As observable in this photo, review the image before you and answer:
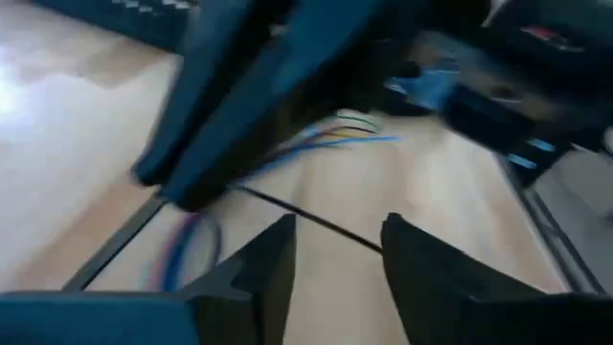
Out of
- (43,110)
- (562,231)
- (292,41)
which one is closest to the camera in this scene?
(292,41)

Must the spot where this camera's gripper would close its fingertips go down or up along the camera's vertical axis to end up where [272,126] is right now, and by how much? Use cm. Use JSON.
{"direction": "up", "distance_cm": 3.2}

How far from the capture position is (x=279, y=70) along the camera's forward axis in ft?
0.265

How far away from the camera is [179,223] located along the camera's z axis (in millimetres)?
183

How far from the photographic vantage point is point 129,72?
27.9cm

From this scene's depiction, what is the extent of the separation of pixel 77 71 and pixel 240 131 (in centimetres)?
25.9

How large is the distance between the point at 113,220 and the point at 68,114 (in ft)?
0.339

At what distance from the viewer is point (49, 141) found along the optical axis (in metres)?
0.195

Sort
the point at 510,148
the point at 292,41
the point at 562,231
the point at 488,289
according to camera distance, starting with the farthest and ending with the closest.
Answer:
the point at 562,231 > the point at 510,148 > the point at 292,41 > the point at 488,289

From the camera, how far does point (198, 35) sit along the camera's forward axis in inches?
3.29

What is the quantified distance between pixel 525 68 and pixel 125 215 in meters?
0.196

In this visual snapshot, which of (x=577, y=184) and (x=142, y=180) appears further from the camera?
(x=577, y=184)

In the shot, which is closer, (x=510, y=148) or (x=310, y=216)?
(x=510, y=148)

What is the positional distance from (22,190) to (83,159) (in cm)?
3.5

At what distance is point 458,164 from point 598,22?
30.1 cm

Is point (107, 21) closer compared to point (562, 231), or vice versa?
point (107, 21)

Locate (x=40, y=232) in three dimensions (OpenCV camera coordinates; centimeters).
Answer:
(-13.4, 2.9, 15.3)

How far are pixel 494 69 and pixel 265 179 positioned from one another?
0.169 metres

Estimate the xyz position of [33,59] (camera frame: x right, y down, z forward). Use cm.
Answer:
(-22.2, -9.3, 24.8)

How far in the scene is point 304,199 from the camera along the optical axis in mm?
231

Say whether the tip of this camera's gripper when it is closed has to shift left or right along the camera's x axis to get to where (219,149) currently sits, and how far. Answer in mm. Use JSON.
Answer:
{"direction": "left", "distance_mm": 33}

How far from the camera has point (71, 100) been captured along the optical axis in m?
0.229

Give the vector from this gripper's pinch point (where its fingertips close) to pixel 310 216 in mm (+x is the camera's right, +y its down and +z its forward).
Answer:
(-9, 10, 112)

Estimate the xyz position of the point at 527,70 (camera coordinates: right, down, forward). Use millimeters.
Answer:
(65, -31, 91)

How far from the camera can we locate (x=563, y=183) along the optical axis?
2235 millimetres

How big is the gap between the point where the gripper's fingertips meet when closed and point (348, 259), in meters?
0.102

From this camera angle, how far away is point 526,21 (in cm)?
8.1
